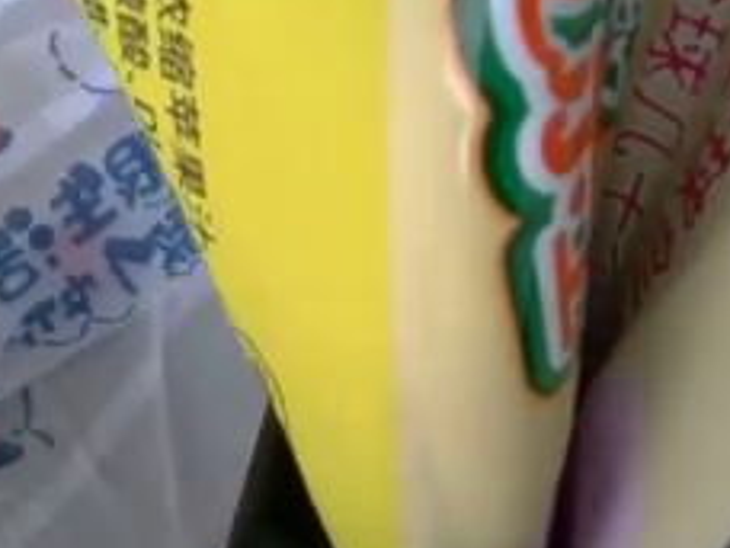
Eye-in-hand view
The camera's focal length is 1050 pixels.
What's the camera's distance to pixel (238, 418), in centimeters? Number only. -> 35.9
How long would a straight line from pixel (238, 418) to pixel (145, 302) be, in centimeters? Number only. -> 5.2
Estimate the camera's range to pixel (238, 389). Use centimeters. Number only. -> 35.9
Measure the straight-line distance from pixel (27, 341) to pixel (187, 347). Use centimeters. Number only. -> 5.4
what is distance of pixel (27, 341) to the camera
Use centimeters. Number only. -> 35.0
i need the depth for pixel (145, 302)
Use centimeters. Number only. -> 36.3
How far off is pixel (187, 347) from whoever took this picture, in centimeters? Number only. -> 36.3
